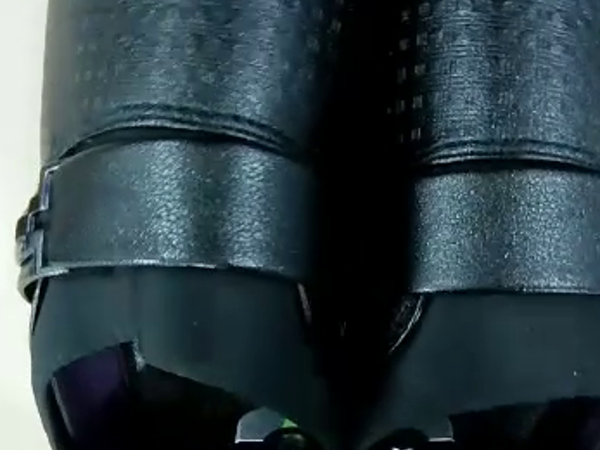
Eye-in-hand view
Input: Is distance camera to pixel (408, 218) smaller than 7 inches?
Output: yes
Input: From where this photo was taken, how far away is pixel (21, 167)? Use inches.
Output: approx. 8.2 inches
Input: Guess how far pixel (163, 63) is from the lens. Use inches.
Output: approx. 4.3 inches
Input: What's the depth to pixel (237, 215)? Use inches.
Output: approx. 4.1 inches
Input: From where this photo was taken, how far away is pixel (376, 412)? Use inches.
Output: approx. 4.1 inches
